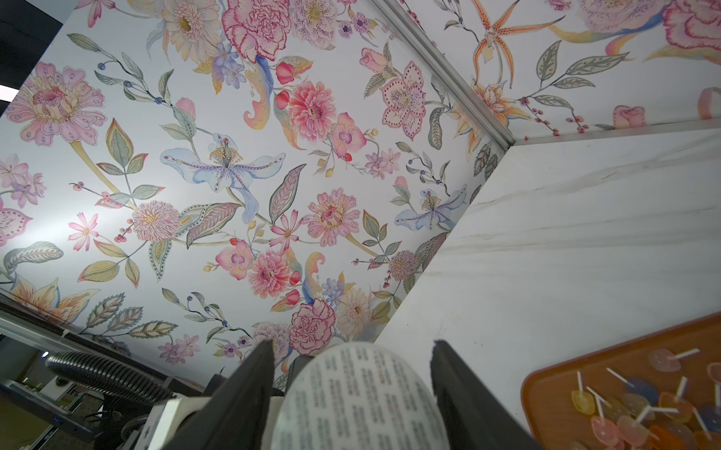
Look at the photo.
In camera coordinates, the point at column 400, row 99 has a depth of 68.5 centimetres.
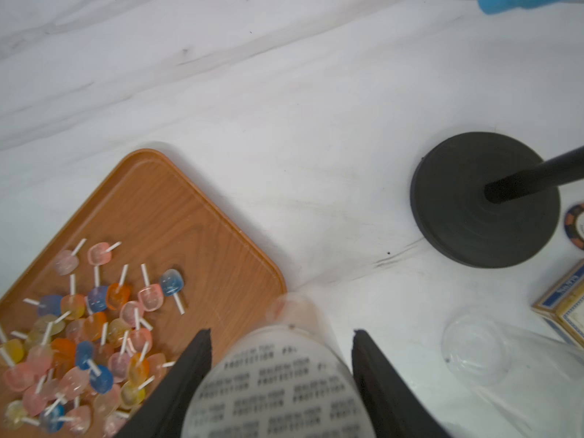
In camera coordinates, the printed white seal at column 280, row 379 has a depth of 6.9 centimetres.
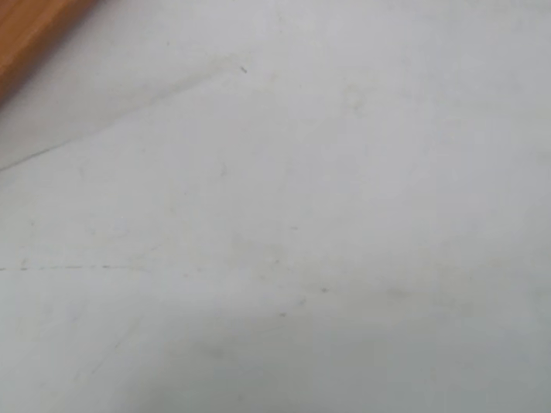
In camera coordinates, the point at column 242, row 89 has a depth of 13.6 centimetres.
